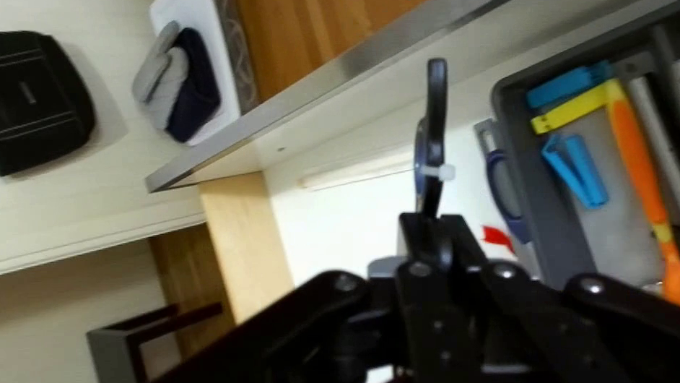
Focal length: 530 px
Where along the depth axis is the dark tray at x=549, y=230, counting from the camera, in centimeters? Its depth is about 39.9 cm.
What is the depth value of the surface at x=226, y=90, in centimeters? I'd say 161.1 cm.
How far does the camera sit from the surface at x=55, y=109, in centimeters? Approximately 153.1 cm.
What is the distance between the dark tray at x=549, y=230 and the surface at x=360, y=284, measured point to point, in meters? About 0.317 m apart.
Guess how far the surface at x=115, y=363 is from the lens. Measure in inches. Close to 69.6 in.
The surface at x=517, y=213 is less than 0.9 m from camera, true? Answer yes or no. yes
